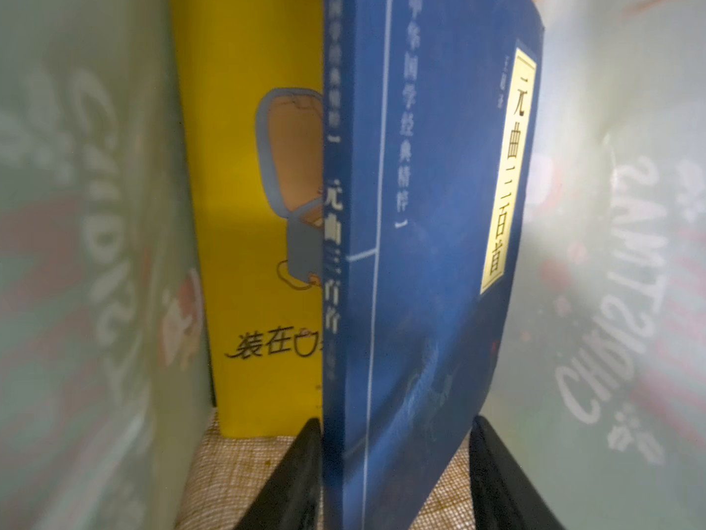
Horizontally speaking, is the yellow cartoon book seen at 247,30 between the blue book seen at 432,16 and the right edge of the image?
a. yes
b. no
b
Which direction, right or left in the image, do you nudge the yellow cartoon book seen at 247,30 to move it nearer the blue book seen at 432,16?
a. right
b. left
a
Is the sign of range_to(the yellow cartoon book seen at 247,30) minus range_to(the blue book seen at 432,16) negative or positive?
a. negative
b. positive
b
